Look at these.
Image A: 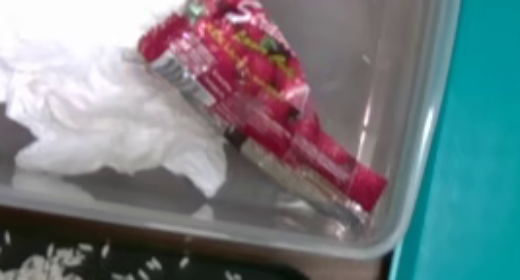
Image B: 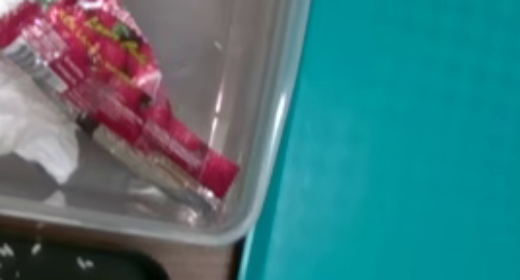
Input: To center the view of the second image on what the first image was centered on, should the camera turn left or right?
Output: Left
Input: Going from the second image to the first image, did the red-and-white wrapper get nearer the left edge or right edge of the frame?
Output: Right edge
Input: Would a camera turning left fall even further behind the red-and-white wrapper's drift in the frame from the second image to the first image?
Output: Yes
